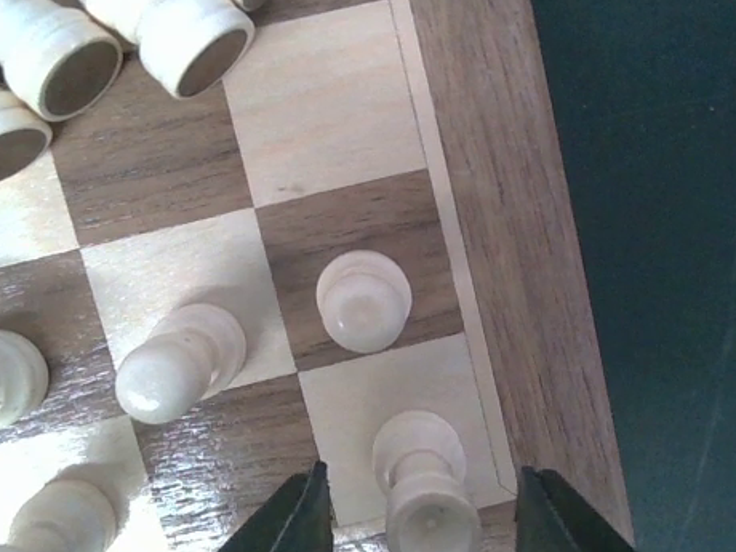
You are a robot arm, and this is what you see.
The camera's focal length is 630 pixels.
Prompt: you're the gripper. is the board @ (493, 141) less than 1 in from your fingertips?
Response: No

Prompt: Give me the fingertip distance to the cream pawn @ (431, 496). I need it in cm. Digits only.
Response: 1.4

